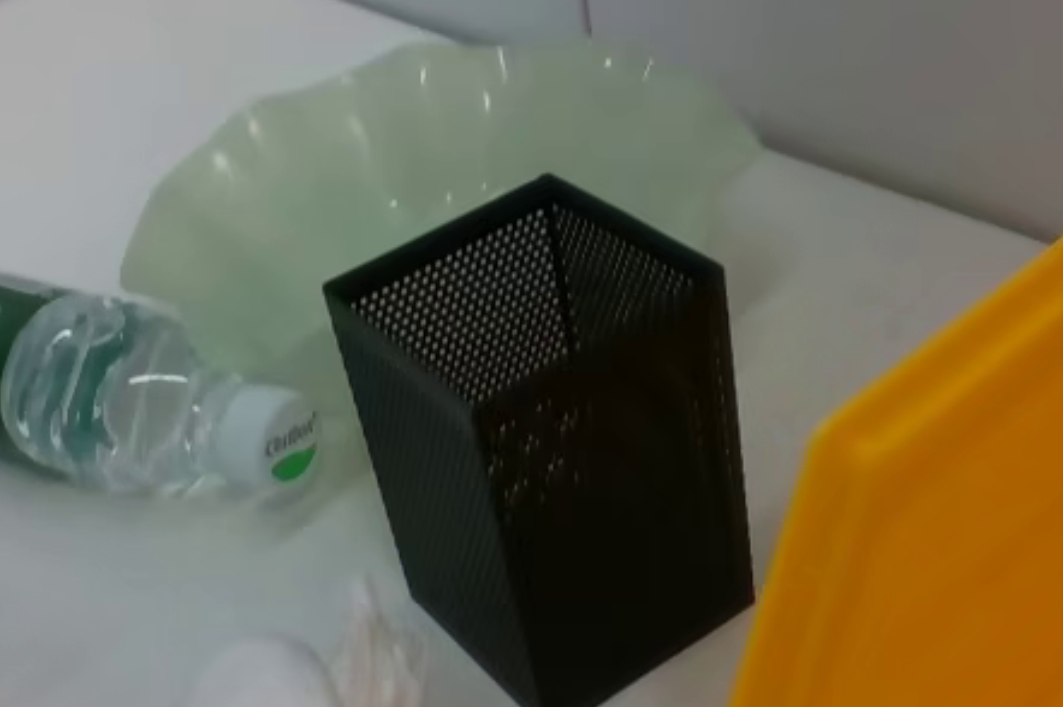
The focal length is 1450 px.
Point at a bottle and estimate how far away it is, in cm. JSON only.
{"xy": [85, 385], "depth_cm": 45.6}
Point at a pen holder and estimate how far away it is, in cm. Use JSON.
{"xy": [518, 405], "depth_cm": 31.5}
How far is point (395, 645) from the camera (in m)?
0.359
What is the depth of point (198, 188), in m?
0.548
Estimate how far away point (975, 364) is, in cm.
28.3
